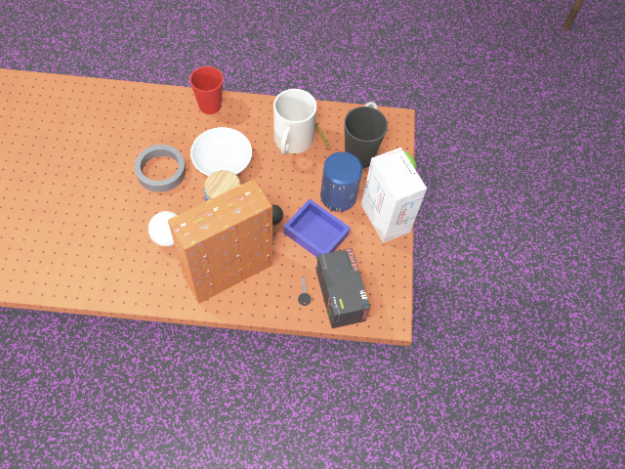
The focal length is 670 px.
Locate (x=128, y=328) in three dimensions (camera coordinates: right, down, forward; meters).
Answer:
(-0.548, 0.280, 1.979)

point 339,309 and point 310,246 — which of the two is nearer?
point 339,309

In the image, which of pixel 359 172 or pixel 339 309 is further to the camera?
pixel 359 172

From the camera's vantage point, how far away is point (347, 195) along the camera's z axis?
1277 mm

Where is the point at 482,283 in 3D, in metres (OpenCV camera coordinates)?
(0.540, 0.156, 2.108)

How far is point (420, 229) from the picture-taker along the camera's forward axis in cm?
219.0

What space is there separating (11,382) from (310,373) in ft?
2.787

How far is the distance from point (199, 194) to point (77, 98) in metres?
0.365

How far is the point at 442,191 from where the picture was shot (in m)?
2.264

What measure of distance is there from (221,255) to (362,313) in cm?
27.2

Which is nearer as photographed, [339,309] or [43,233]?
[339,309]

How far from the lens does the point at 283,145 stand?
131.3 cm

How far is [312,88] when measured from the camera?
2445 millimetres

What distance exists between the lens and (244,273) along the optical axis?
122.5 cm

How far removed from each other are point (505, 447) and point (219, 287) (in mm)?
1092

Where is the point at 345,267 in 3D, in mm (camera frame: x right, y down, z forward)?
(59, 59, 1199)

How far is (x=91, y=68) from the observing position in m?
2.435

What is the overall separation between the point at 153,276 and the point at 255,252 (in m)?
0.212

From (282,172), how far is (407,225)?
282 millimetres

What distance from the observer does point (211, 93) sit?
1356 millimetres

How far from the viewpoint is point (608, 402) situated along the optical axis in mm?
1950
